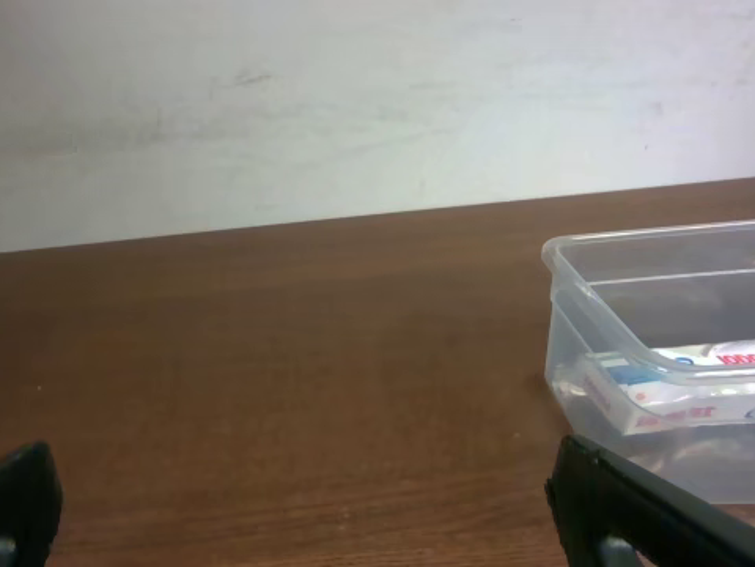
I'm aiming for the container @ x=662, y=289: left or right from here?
Right.
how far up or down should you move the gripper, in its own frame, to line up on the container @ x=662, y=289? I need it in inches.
Down: 3.0 inches.
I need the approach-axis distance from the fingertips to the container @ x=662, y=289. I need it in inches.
8.8 inches.
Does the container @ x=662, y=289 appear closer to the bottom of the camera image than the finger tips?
No.
